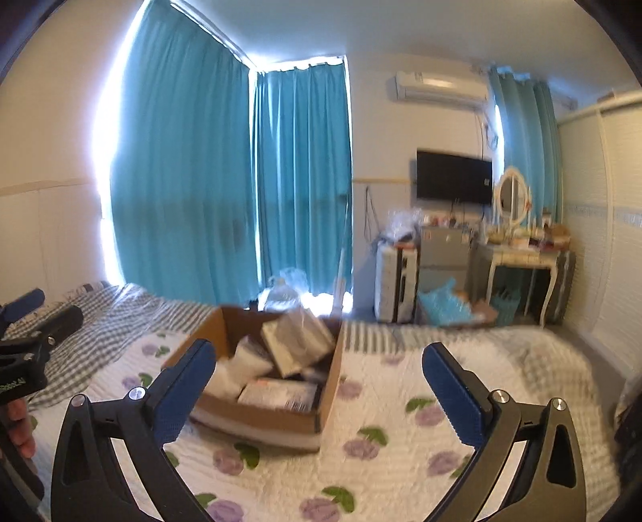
(1) How far back from the lens is the surface at (322, 186)?
A. 216 cm B. 106 cm
Solution: A
(2) From the camera, how far is the surface at (419, 186)?
A. 185 cm B. 86 cm
Solution: A
(3) How much more distant than the surface at (439, 378) is the surface at (493, 302)?
A. 31 cm B. 151 cm C. 69 cm D. 331 cm
Solution: B
(4) Give the depth of the surface at (517, 222) relative to the camera.
A. 98 cm B. 58 cm C. 166 cm
Solution: C
(5) Which object, the surface at (500, 288) or the surface at (189, 247), has more distance to the camera?
A. the surface at (189, 247) B. the surface at (500, 288)
Solution: B
(6) If I drew a straight line from the surface at (439, 378) to the surface at (322, 186), how long would it be?
A. 2159 cm B. 473 cm C. 222 cm D. 1011 cm
Solution: C
(7) Q: distance between the surface at (500, 288) and the surface at (419, 186)?
A. 116 cm B. 61 cm C. 221 cm D. 32 cm
Solution: A
